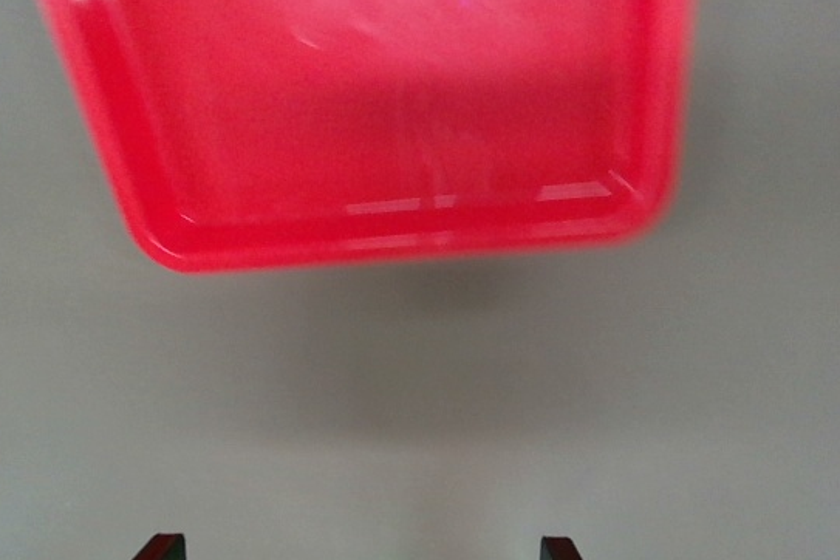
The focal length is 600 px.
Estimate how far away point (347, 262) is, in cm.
37.9
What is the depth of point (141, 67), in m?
0.357
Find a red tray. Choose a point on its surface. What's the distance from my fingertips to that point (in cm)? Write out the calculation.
Where the fingertips would meet: pixel (364, 548), depth ≈ 16.4 cm
Red tray: pixel (368, 99), depth ≈ 35.4 cm
Forward = object depth - fingertip depth = 35.4 - 16.4 = 19.0 cm
Right of the fingertips ≈ -0.9 cm
Down from the fingertips ≈ -19.4 cm
Total distance = √(forward² + right² + down²) = √(19.0² + (-0.9)² + (-19.4)²) = 27.2 cm
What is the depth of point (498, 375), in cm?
44.6
